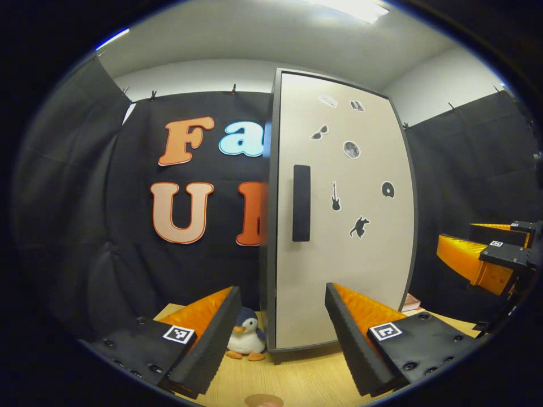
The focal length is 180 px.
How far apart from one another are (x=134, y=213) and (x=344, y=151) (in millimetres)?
940

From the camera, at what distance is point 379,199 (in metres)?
0.35

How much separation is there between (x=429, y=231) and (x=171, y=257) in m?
1.40

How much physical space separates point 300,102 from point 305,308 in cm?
53.0

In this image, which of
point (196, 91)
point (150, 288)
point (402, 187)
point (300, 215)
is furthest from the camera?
point (196, 91)

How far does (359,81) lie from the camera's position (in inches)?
49.13

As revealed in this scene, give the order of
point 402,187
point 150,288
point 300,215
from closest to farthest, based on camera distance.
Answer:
point 300,215 → point 402,187 → point 150,288

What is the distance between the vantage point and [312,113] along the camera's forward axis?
362 mm

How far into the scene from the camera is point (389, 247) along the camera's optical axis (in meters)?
0.34

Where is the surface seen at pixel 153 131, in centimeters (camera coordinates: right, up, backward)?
(-66.0, 44.7, -77.0)

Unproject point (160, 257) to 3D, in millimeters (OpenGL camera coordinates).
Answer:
(-532, -290, -714)

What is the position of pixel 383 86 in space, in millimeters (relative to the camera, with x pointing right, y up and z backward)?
(1133, 1377, -1208)

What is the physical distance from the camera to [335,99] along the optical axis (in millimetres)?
373

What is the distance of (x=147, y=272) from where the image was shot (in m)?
0.71

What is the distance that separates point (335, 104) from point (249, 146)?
0.54 meters

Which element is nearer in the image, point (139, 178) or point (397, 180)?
point (397, 180)

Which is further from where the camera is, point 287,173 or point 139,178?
point 139,178

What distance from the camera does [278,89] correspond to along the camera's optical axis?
0.37 metres

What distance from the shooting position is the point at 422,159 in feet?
2.75

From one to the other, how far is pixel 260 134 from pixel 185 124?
16.57 inches

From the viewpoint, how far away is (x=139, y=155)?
74.2 centimetres

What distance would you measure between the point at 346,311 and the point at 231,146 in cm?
86.8

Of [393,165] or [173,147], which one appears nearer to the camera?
[393,165]
